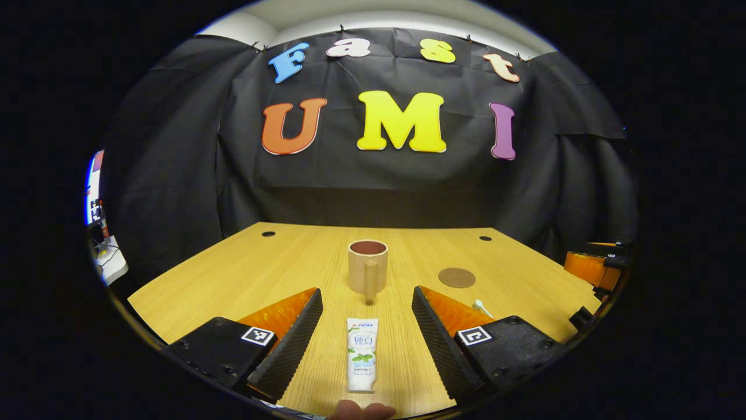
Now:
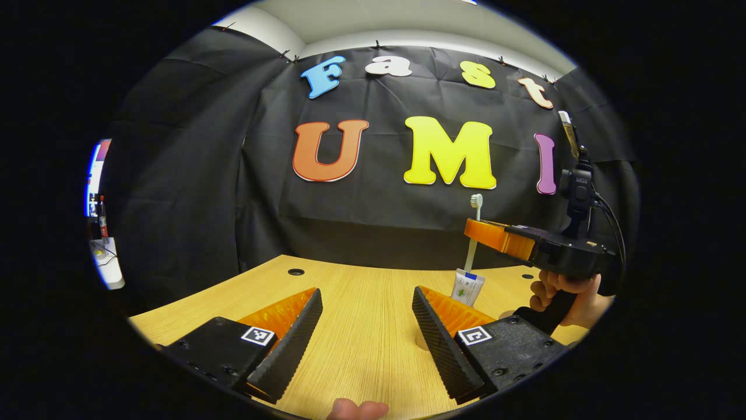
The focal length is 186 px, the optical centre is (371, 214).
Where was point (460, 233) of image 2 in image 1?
[410, 192]
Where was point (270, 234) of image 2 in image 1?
[248, 205]
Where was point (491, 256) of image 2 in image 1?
[444, 214]
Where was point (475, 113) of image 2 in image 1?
[429, 85]
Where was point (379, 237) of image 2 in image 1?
[337, 198]
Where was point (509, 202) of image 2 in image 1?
[461, 164]
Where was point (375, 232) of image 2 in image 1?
[333, 194]
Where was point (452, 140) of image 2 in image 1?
[402, 110]
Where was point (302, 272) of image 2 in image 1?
[273, 233]
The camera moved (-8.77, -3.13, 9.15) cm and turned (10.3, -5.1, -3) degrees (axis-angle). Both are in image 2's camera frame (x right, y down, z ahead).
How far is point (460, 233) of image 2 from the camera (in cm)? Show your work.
Same point in image 1: (410, 192)
Lens distortion: too large to triangulate
Depth by eye ≈ 56.7 cm
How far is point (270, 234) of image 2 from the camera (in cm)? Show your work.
Same point in image 1: (248, 205)
Lens distortion: too large to triangulate
Depth by eye ≈ 62.6 cm
